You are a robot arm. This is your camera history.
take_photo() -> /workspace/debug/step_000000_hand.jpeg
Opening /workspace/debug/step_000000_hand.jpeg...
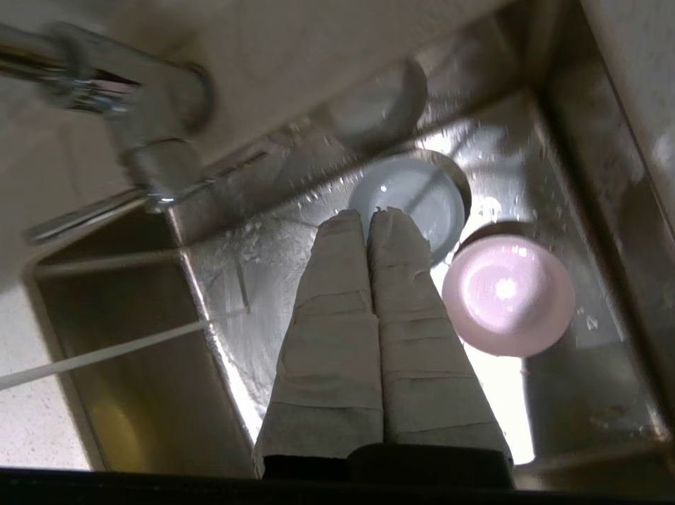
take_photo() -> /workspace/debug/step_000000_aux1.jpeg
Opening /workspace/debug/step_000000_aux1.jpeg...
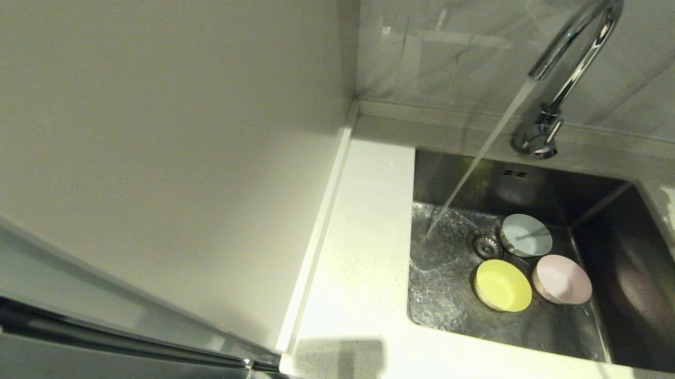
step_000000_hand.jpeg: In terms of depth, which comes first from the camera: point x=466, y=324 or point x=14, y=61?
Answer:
point x=14, y=61
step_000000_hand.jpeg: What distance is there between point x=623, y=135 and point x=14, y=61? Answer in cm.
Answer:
32.4 centimeters
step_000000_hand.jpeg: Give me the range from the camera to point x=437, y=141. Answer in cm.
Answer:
47.3 centimeters
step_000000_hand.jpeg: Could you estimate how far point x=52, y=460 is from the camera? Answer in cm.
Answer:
44.7 centimeters
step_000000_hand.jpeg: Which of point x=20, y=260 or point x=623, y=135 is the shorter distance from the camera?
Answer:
point x=623, y=135
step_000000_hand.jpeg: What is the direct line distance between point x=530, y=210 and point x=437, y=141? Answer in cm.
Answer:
11.6 centimeters
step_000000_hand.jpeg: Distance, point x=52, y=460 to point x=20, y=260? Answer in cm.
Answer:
21.0 centimeters
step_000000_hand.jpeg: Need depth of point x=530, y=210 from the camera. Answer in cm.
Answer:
45.8 centimeters
